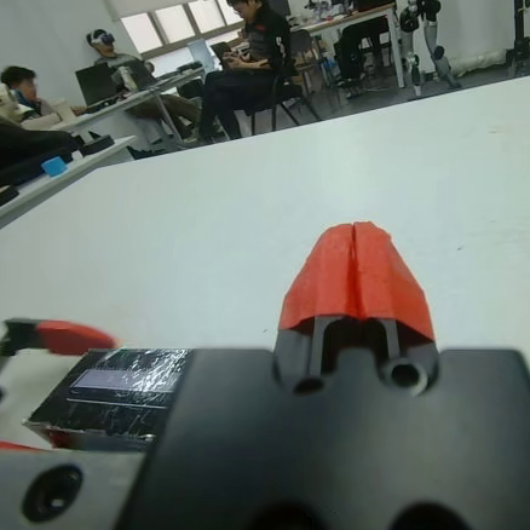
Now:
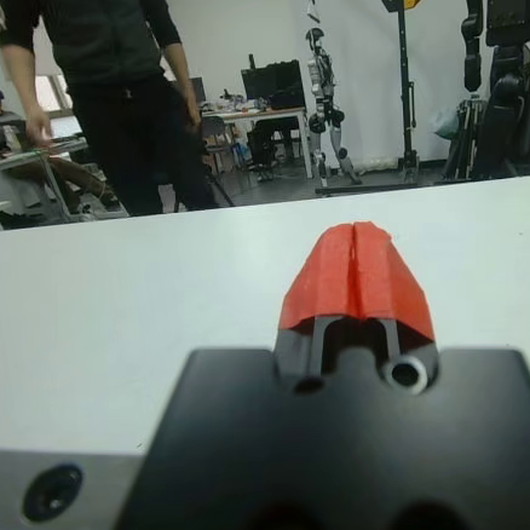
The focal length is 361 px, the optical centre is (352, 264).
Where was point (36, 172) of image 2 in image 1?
[153, 110]
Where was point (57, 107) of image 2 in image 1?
[159, 43]
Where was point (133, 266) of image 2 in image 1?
[240, 183]
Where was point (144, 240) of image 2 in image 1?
[247, 159]
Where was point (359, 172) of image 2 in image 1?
[458, 74]
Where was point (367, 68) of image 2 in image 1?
out of view
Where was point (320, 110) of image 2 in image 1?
[411, 3]
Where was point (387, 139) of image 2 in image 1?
[494, 28]
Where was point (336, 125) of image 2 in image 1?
[431, 18]
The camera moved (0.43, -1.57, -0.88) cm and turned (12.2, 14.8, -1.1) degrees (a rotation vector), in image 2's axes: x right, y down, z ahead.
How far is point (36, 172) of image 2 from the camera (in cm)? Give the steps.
In image 1: (153, 110)
Lens distortion: small
Without the rotation = (153, 110) rotated by (-12.2, -14.8, 1.1) degrees = (33, 169)
Disparity in x = 33 - 36 = -3 px, too small to triangulate
Depth: about 275.7 cm
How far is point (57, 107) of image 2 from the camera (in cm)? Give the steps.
In image 1: (159, 43)
Lens distortion: small
Without the rotation = (159, 43) rotated by (-12.2, -14.8, 1.1) degrees = (53, 104)
Disparity in x = 53 - 57 = -4 px, too small to triangulate
Depth: about 374.1 cm
